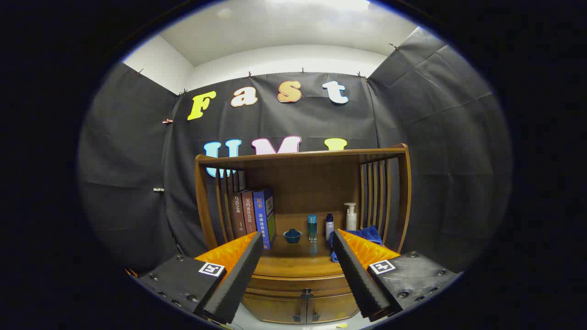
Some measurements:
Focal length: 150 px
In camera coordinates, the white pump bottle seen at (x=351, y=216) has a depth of 53.6cm.
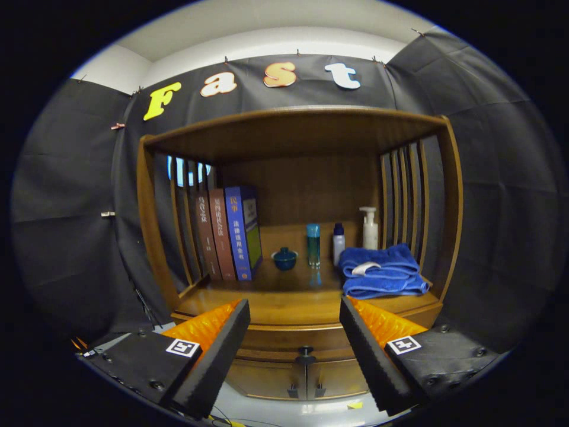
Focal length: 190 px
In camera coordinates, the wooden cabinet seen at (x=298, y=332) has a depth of 25.6cm.
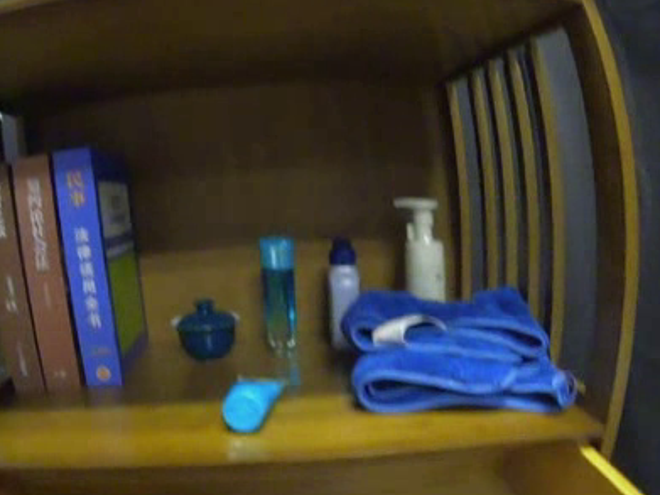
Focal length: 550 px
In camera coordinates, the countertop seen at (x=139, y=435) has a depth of 37.2cm.
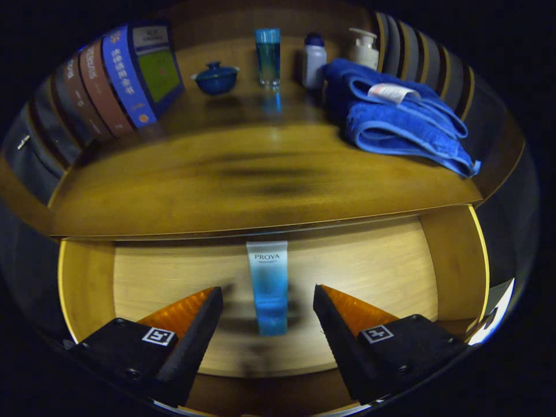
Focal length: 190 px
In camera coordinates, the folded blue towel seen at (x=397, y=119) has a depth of 11.2cm.
